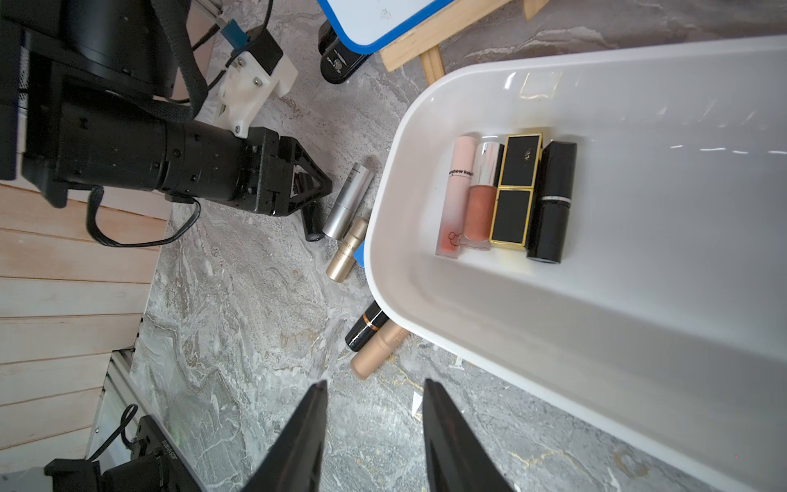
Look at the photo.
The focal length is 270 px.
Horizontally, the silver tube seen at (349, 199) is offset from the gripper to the left.
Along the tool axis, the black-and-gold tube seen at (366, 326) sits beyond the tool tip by one hundred twenty-six millimetres.
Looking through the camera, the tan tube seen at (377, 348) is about two hundred thirty-six millimetres away.
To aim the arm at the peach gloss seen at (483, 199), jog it seventy-one millimetres right and twenty-four millimetres up.
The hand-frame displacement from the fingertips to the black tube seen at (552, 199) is one hundred eight millimetres right, thirty-two millimetres up and one hundred ten millimetres forward.
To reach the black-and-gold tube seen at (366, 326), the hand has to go left.
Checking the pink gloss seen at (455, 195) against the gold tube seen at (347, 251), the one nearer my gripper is the pink gloss.
